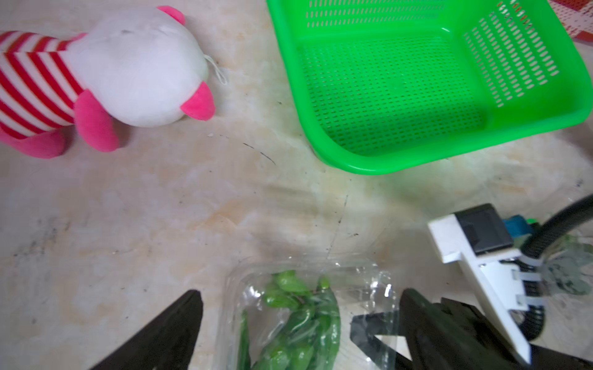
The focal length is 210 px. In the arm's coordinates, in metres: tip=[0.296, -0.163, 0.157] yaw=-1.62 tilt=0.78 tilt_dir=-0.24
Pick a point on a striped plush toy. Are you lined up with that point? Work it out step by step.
Striped plush toy: at (128, 71)
Where the gripper would land if lowered vertically: (275, 270)
Gap right in the picture ≈ -0.142 m
Gap up in the picture ≈ 0.164 m
Picture right, in the arm's axes = (cos(yaw), sin(yaw)) = (cos(-1.62), sin(-1.62)) = (-0.049, -0.999)
Picture up, in the arm's axes = (-sin(yaw), cos(yaw)) = (0.999, -0.049)
Move = gap right · picture right + gap up · picture up = -0.142 · (-0.049, -0.999) + 0.164 · (0.999, -0.049) = (0.171, 0.134) m
Target = tip + move = (0.296, -0.163) + (0.171, 0.134) = (0.467, -0.029) m
Length of the move = √(0.171² + 0.134²) = 0.217 m
Lined up (within 0.02 m)? 0.217 ≥ 0.02, so no
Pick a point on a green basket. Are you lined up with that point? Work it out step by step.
Green basket: at (421, 81)
Where the gripper would land if lowered vertically: (275, 270)
Gap right in the picture ≈ 0.223 m
Gap up in the picture ≈ 0.264 m
Picture right, in the arm's axes = (cos(yaw), sin(yaw)) = (cos(-1.62), sin(-1.62)) = (-0.049, -0.999)
Picture up, in the arm's axes = (-sin(yaw), cos(yaw)) = (0.999, -0.049)
Move = gap right · picture right + gap up · picture up = 0.223 · (-0.049, -0.999) + 0.264 · (0.999, -0.049) = (0.253, -0.236) m
Target = tip + move = (0.296, -0.163) + (0.253, -0.236) = (0.549, -0.399) m
Length of the move = √(0.253² + (-0.236)²) = 0.346 m
Lined up (within 0.02 m)? 0.346 ≥ 0.02, so no
